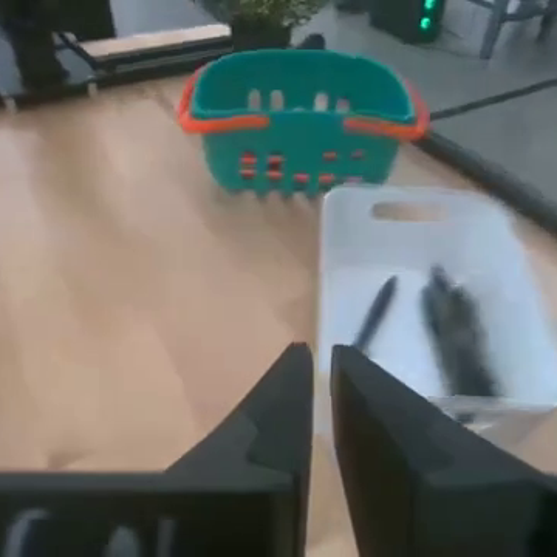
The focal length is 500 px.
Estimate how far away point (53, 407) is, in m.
0.344
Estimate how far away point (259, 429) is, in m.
0.064
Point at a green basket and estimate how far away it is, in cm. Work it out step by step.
Position in the image: (300, 113)
Edges: (178, 121), (429, 121)
Size in pixels = 429 − 178 = 251 px
Real size ≈ 23.9 cm
Distance from the camera = focal length × real size / size in pixels = 500 × 23.9 / 251 = 47.6 cm
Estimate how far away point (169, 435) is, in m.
0.333
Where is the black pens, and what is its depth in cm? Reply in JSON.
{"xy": [452, 334], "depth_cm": 39.1}
